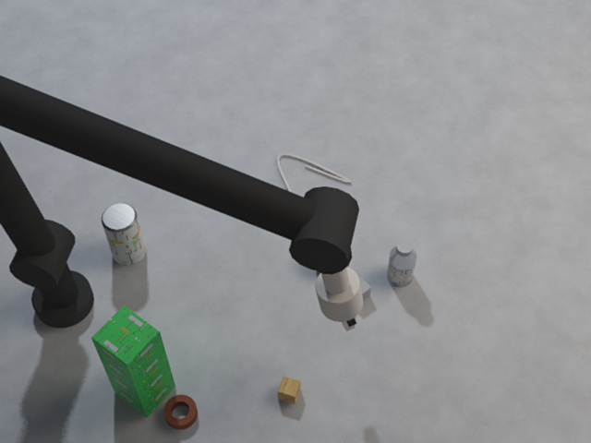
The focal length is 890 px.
What depth would a depth sensor at the camera report for the cube at column 289, row 389 in metres? Format: JSON
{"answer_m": 1.53}
Of the box at column 135, row 360 and the point at column 362, row 281, is the latter farther from the camera? Format: JSON
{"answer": true}
How far apart, point to point, are the cube at column 289, row 389 and the bottle at column 402, row 264 in metres? Format: JSON
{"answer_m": 0.31}
